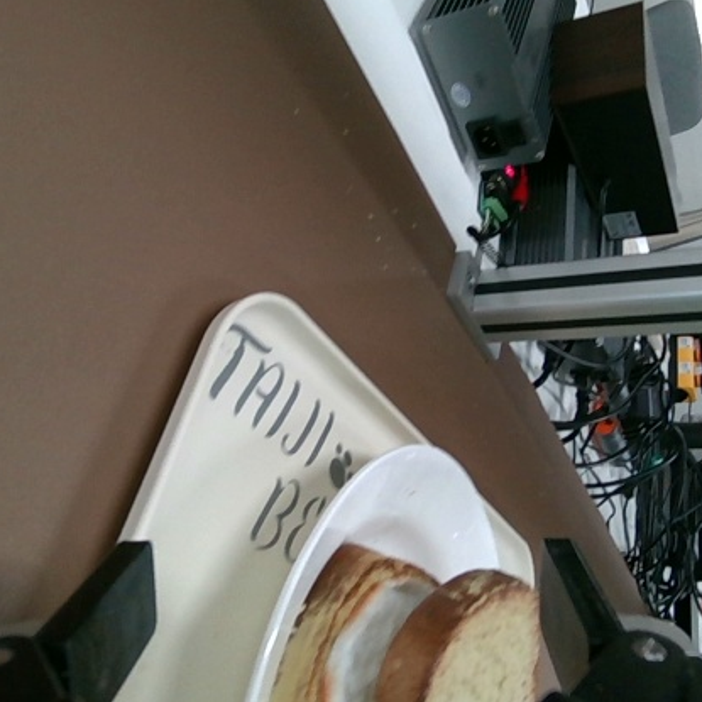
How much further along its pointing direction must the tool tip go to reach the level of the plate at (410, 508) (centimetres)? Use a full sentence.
Only counting the approach direction, the plate at (410, 508) is forward of the fingertip plane by 15.0 cm.

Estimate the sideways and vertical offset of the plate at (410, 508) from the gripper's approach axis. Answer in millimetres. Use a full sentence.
Aligning the claw with the plate at (410, 508) in the gripper's frame takes 19 mm right and 50 mm down.

